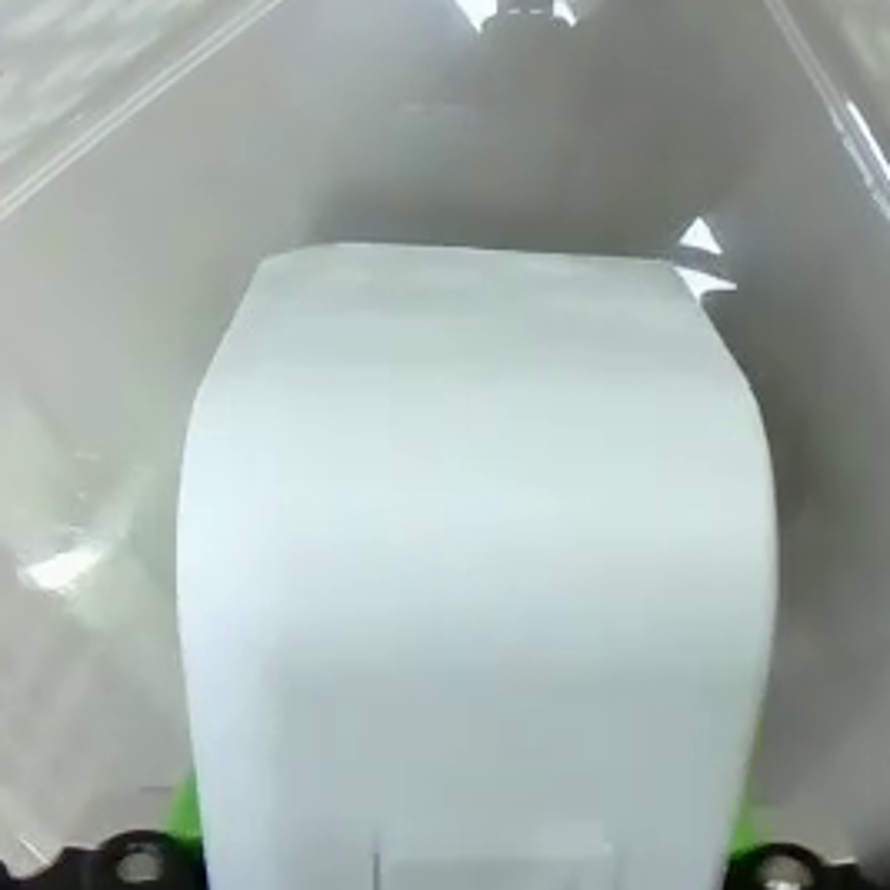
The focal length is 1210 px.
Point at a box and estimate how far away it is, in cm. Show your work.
Location: (475, 571)
Edges: (188, 680), (765, 680)
Size in pixels = 765 - 188 = 577 px
Real size: about 4.2 cm
Depth = focal length * real size / size in pixels = 1210 * 4.2 / 577 = 8.8 cm
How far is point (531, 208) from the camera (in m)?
0.16
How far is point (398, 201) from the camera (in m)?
0.16
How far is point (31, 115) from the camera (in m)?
0.15
